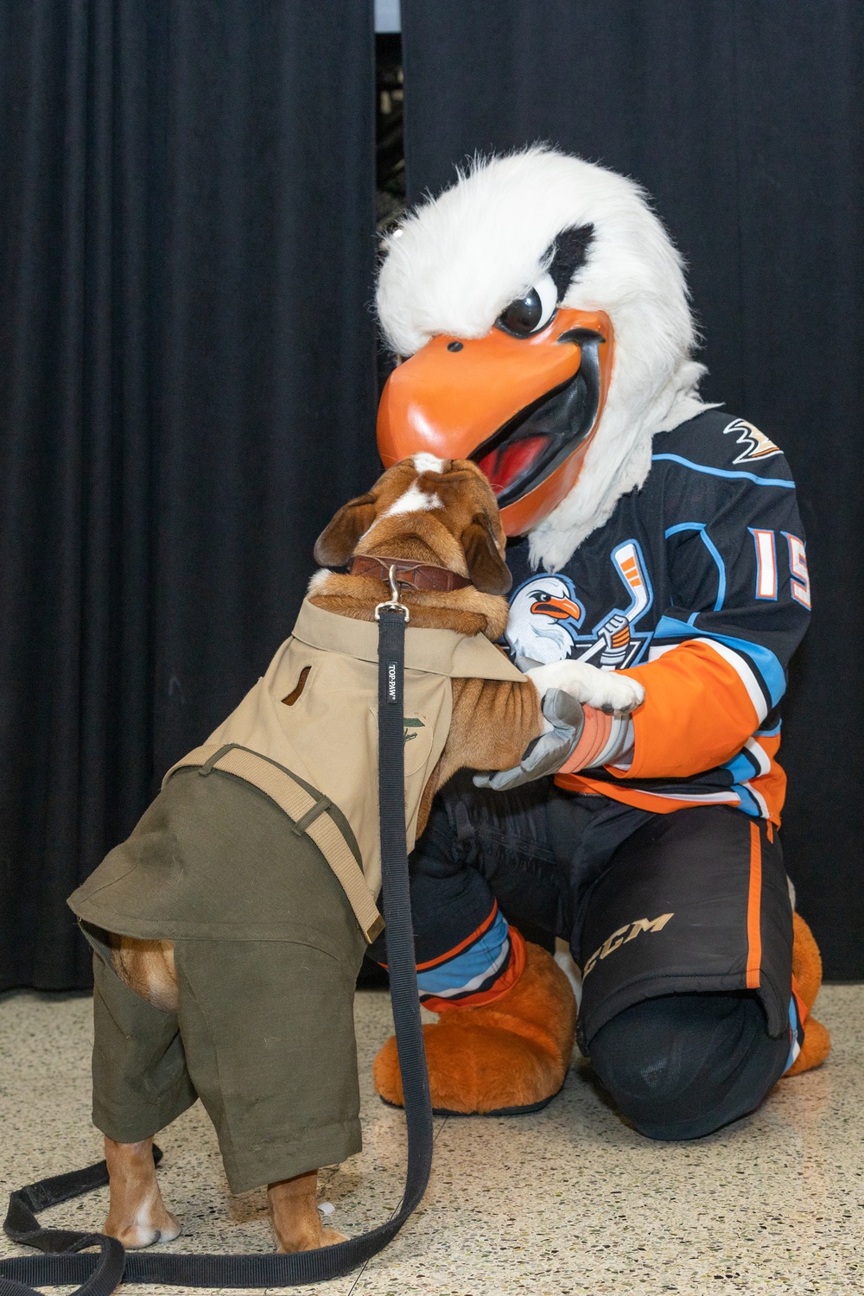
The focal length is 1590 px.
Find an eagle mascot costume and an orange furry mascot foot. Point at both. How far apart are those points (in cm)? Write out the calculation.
Eagle mascot costume: pixel (638, 606), depth ≈ 208.5 cm
Orange furry mascot foot: pixel (498, 1047), depth ≈ 206.3 cm
Difference across the image ≈ 59.9 cm
Depth difference = 208.5 - 206.3 = 2.2 cm
Distance = √(difference across the image² + depth difference²) = √(59.9² + 2.2²) = 59.9 cm
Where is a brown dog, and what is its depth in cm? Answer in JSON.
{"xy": [479, 733], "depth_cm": 177.6}
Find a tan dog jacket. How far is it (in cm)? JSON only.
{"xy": [315, 752], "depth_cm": 167.0}
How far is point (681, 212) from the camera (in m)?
2.595
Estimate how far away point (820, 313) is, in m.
2.625
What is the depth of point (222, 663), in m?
2.658
